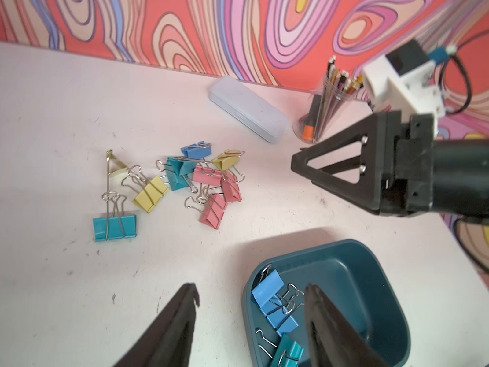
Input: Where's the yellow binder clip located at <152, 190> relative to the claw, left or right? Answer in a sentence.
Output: With the gripper as reference, the yellow binder clip located at <152, 190> sits to the left.
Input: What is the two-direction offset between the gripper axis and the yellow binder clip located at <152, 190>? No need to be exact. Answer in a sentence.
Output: The alignment correction needed for the yellow binder clip located at <152, 190> in the gripper's frame is 16 cm left and 8 cm down.
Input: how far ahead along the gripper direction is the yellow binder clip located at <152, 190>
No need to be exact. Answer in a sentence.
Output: Along the gripper's pointing direction, the yellow binder clip located at <152, 190> lies ahead of the fingertips by 23 cm.
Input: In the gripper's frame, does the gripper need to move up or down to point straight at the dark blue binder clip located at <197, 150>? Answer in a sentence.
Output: In the gripper frame, the vertical direction toward the dark blue binder clip located at <197, 150> is down.
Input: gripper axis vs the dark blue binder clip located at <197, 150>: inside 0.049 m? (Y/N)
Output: N
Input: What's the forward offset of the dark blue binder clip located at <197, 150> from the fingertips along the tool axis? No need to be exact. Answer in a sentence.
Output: The remaining forward travel before the fingers are even with the dark blue binder clip located at <197, 150> is 32 cm.
